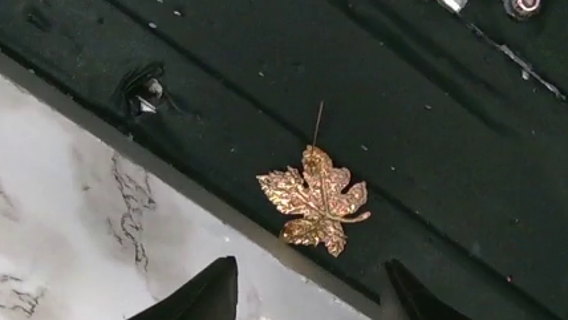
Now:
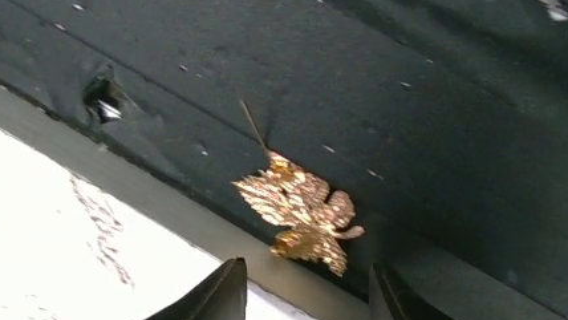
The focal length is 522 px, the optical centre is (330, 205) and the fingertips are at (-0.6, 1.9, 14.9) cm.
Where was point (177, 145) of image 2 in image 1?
[206, 141]
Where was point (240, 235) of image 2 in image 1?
[250, 223]
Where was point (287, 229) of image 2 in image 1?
[297, 217]
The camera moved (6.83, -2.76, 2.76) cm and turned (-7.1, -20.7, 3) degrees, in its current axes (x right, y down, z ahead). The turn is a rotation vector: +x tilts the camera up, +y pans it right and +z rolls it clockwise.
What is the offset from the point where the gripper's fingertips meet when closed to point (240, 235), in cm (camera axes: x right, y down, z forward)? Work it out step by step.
Match in image 1: (250, 223)
Lens distortion: small
With the camera's turn undone = (250, 223) rotated by (7.1, 20.7, -3) degrees = (440, 157)
Disparity in x = 440 - 240 = 200 px
Pixels from centre = 440 - 330 = 110 px
Depth = (focal length × move right - pixels from centre × move ahead) / disparity = (522 × 6.83 - 110 × 2.76) / 200 = (3565.26 - 303.6) / 200 = 3261.66 / 200 = 16.3 cm
Right of the camera = (x - centre x) × depth / focal length = (240 - 330) × 16.3 / 522 = -2.8 cm
Down from the camera = (y - centre y) × depth / focal length = (235 - 205) × 16.3 / 522 = 0.9 cm
From the fingertips = (right, down, depth) - fingertips = (-2.8, 0.9, 16.3) - (-0.6, 1.9, 14.9) = (-2.2, -1.0, 1.4) cm
Is that point where the fingertips would close? no
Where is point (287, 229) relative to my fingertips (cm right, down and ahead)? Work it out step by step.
Match in image 1: (297, 217)
Lens distortion: small
With the camera's turn undone = (297, 217) rotated by (7.1, 20.7, -3) degrees = (490, 147)
Disparity in x = 490 - 287 = 203 px
Pixels from centre = 490 - 330 = 160 px
Depth = (focal length × move right - pixels from centre × move ahead) / disparity = (522 × 6.83 - 160 × 2.76) / 203 = (3565.26 - 441.6) / 203 = 3123.66 / 203 = 15.4 cm
Right of the camera = (x - centre x) × depth / focal length = (287 - 330) × 15.4 / 522 = -1.3 cm
Down from the camera = (y - centre y) × depth / focal length = (229 - 205) × 15.4 / 522 = 0.7 cm
From the fingertips = (right, down, depth) - fingertips = (-1.3, 0.7, 15.4) - (-0.6, 1.9, 14.9) = (-0.7, -1.2, 0.5) cm
Is that point where the fingertips would close? maybe
